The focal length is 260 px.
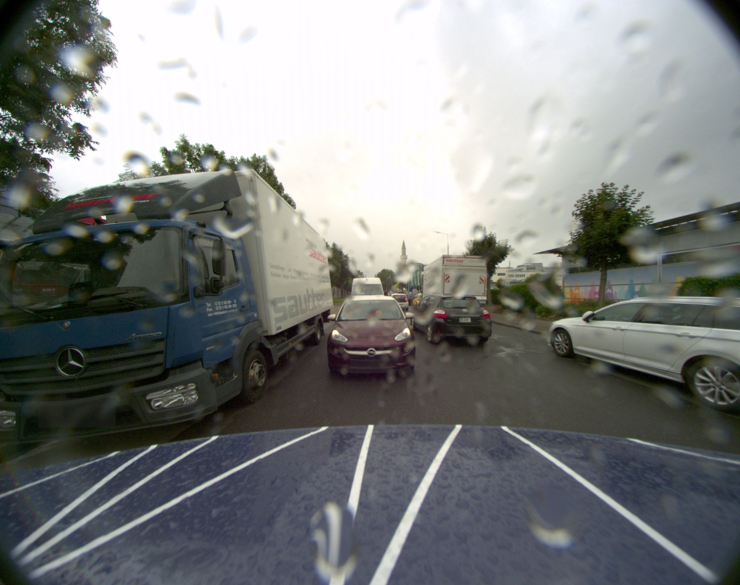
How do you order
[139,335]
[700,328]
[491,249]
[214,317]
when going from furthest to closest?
[491,249] > [700,328] > [214,317] > [139,335]

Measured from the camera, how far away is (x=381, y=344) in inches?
179

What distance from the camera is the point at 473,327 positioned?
6.88 meters

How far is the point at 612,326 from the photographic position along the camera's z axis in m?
4.95

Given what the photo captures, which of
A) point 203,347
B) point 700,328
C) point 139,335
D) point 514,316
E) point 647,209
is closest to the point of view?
point 139,335

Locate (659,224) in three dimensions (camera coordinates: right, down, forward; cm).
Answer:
(1499, -367, 1350)

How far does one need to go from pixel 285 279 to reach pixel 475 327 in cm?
492

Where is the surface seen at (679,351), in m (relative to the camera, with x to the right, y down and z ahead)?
(4.43, 0.81, 3.73)

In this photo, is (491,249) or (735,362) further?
(491,249)

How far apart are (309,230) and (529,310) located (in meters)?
15.1

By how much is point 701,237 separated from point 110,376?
2204 centimetres

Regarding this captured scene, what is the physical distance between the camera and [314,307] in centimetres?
730

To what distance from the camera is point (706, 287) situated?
24.9 ft

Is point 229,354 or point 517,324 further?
point 517,324

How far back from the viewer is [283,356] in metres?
5.04

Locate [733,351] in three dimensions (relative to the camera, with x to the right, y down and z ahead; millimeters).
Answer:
(4491, 695, 3225)

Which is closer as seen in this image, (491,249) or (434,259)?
(434,259)

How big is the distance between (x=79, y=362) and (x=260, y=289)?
6.94 ft

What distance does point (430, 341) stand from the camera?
7.53 m

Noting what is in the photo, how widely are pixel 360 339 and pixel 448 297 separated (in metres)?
11.1

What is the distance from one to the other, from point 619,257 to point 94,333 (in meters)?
17.1

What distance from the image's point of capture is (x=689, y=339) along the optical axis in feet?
12.4

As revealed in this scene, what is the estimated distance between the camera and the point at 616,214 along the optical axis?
1073 centimetres
